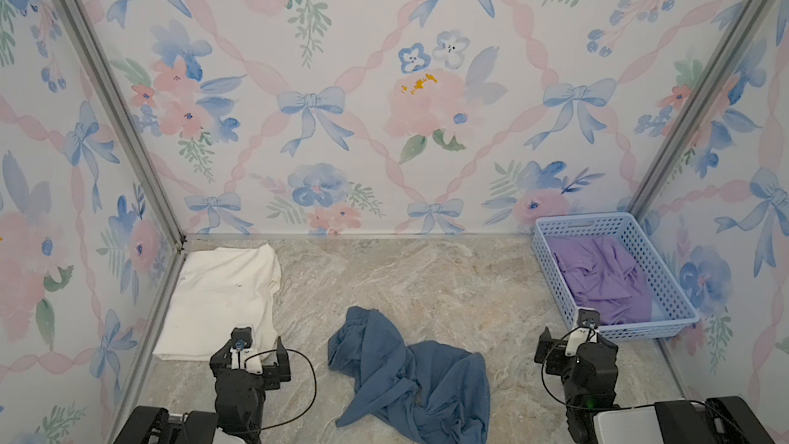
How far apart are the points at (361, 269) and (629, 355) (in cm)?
63.9
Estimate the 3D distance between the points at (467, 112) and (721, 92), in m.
0.49
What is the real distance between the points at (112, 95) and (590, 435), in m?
1.07
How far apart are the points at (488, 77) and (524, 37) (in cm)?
9.3
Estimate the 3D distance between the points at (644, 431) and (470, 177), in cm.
70.7
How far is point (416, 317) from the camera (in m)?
1.08
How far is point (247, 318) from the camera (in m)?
1.04
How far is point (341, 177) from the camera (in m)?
1.13
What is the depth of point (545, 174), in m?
1.13
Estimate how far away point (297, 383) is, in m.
0.97
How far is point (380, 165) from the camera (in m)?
1.10
